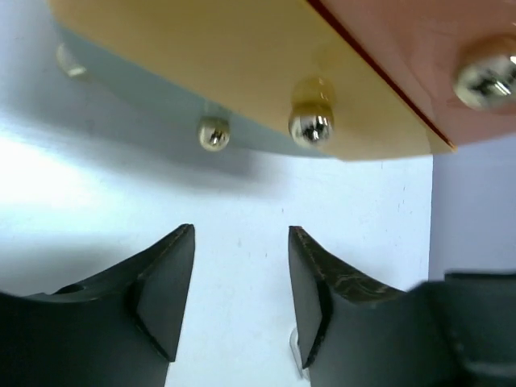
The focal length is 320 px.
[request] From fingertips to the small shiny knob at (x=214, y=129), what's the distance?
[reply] 8.8cm
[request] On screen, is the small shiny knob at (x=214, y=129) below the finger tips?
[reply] no
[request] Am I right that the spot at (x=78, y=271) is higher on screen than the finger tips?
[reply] no
